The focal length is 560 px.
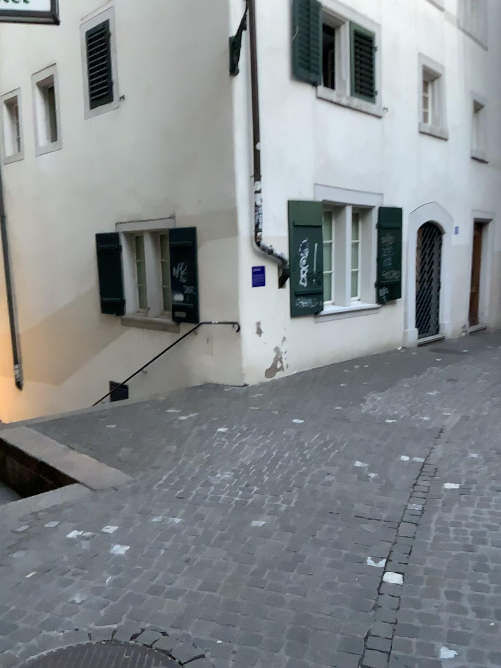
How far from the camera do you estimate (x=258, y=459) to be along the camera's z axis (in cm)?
459

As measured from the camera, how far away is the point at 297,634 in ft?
7.62

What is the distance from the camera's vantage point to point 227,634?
2305 mm

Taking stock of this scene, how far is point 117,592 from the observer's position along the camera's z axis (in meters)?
2.61

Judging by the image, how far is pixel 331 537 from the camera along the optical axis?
3.23m

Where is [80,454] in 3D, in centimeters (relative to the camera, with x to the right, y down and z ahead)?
(-147, 111, 485)

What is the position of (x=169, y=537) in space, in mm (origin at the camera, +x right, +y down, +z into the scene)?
(-462, 1221, 3221)

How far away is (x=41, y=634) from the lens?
2.26 meters

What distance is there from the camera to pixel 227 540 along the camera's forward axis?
3182 mm

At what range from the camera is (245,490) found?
12.9 ft

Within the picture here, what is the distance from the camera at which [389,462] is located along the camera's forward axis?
4531 mm

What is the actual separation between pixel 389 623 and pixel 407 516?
1.19 metres

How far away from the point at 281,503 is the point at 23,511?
5.69 feet

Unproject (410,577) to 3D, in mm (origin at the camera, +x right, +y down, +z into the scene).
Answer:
(806, 1258, 2799)
